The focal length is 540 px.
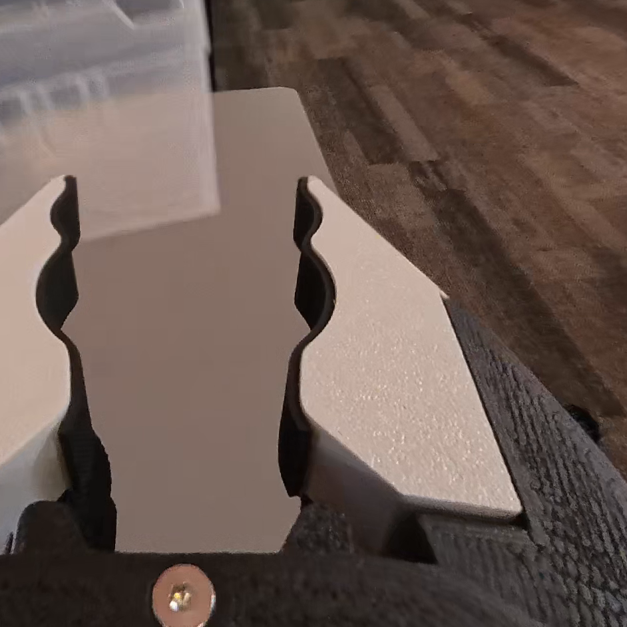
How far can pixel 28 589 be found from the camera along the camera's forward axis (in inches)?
2.00

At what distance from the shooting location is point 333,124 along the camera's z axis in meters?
2.120

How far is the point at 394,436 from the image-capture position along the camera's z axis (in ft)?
0.251

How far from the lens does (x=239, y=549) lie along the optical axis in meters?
0.319

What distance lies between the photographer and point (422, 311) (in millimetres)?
97

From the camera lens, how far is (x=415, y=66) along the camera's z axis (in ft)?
8.307

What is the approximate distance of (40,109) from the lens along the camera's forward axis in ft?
0.587

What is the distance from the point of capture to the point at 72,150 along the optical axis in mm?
196

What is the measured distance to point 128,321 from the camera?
417mm
